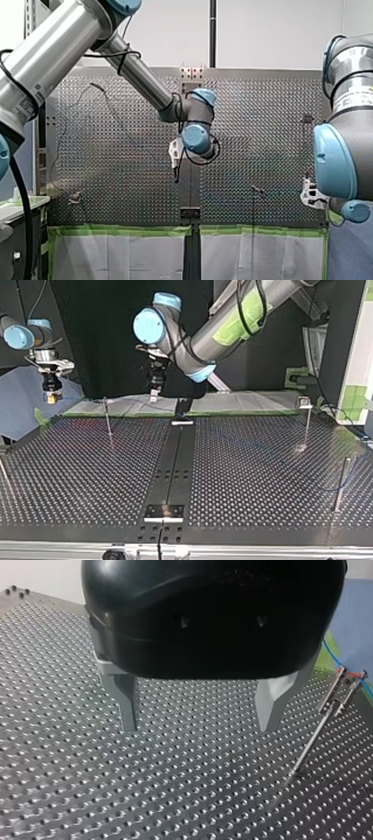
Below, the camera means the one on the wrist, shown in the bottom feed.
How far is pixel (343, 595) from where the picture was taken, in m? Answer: 1.168 m
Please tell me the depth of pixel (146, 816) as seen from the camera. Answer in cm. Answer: 38.0 cm
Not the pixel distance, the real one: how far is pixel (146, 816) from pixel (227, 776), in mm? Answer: 134 mm
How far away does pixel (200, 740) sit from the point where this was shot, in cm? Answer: 51.1 cm
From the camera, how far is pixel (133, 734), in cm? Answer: 48.3 cm
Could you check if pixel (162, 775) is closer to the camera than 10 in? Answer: nope
